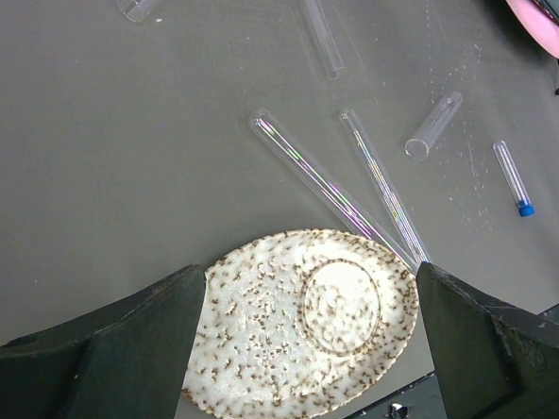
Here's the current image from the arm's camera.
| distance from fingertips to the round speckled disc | 4 in |
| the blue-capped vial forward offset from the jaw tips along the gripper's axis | 8 in |
